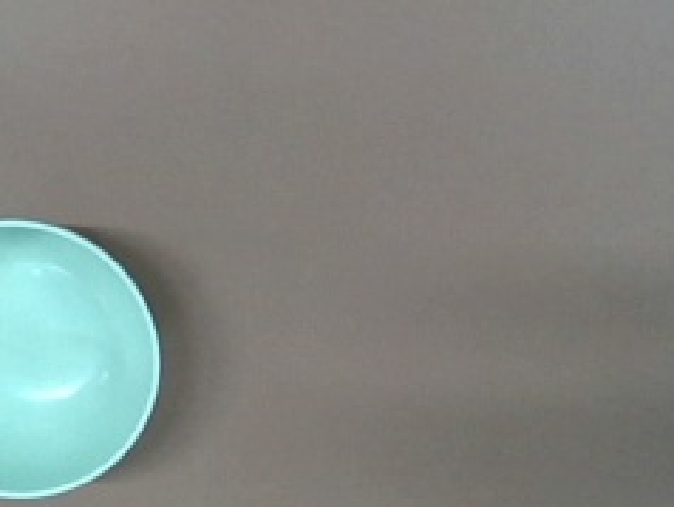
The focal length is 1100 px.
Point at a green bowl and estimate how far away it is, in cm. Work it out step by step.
Pixel: (15, 338)
Endpoints: (16, 222), (16, 497)
Size in pixels = 497 - 222 = 275 px
Real size ≈ 13.3 cm
Distance from the camera = focal length · real size / size in pixels = 1100 · 13.3 / 275 = 53.2 cm
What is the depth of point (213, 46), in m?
0.54
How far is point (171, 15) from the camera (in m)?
0.54
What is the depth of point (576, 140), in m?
0.55
